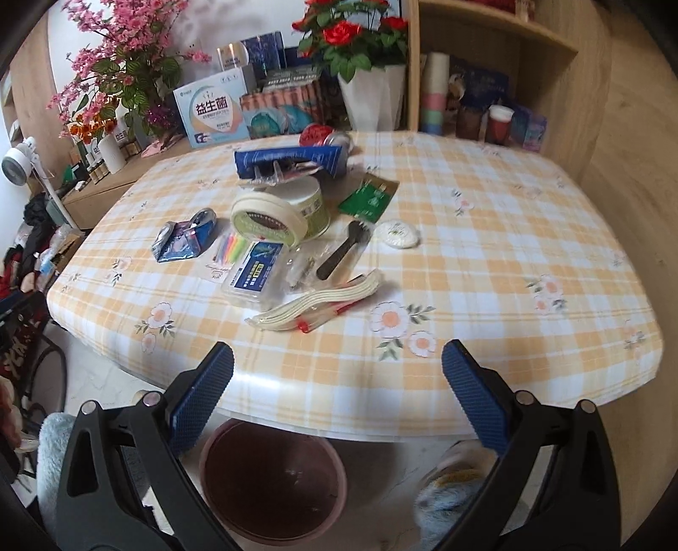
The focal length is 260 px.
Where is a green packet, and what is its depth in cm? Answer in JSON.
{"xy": [368, 198], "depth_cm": 34.7}
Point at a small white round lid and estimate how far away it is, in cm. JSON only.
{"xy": [398, 234], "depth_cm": 29.7}
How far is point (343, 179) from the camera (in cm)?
41.3
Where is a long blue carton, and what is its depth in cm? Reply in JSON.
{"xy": [293, 159], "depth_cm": 30.2}
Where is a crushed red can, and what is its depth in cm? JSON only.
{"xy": [315, 134], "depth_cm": 46.5}
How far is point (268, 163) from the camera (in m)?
0.309
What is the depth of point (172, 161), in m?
0.610
